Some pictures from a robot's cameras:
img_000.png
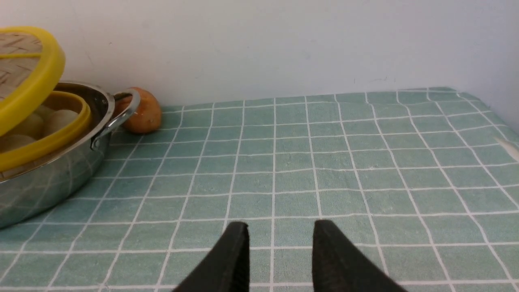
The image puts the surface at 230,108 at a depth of 0.584 m.
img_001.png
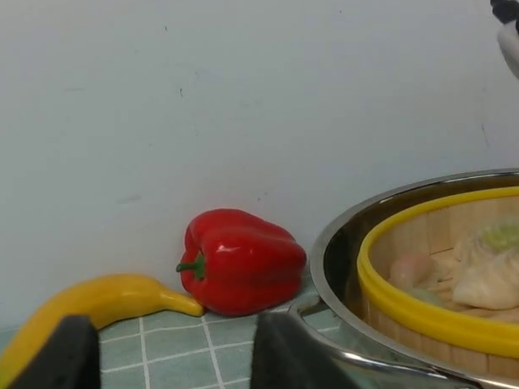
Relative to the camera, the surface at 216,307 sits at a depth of 0.596 m.
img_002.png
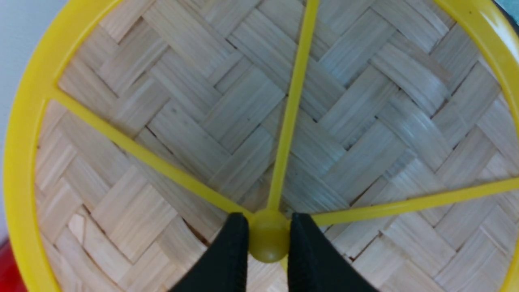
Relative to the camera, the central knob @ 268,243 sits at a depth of 0.110 m.
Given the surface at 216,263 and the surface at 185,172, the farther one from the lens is the surface at 185,172.
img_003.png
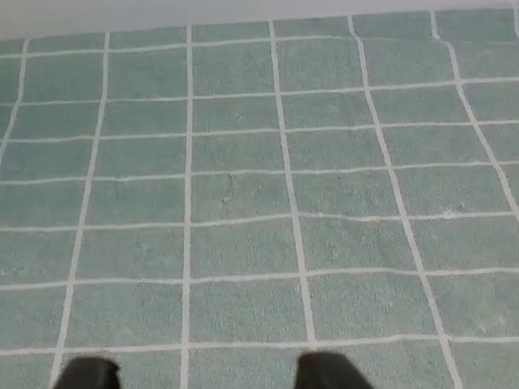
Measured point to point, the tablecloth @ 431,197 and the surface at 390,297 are 0.074 m apart.
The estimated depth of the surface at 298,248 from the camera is 0.417 m.
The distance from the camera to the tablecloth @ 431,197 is 0.446 m.
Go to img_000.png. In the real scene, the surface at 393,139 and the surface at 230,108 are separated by 0.252 m, point to point.
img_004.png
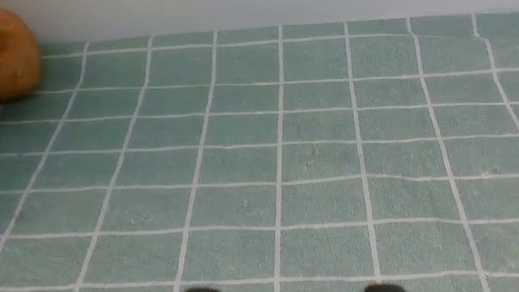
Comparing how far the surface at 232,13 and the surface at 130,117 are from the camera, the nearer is the surface at 130,117.
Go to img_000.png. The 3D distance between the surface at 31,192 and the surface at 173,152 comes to 0.170 m.
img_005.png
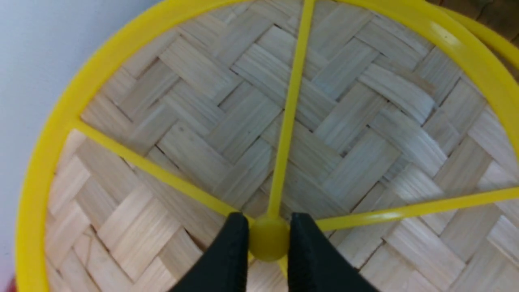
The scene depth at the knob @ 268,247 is 0.113 m.
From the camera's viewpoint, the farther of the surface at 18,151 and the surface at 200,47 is the surface at 18,151.
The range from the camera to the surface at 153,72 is 0.125 m.
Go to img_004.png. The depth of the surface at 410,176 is 0.430 m.
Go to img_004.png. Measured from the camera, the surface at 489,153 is 0.442 m away.
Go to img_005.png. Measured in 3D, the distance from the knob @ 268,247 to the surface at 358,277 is 0.039 m.
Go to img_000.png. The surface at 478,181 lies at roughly 0.390 m from the camera.
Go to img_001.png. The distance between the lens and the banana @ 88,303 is 0.594 m.
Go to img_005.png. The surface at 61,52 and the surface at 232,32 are 0.145 m apart.
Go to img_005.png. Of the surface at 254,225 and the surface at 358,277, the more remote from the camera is the surface at 254,225.
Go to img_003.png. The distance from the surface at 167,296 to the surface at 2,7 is 0.265 m.
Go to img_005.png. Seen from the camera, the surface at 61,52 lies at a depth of 0.220 m.
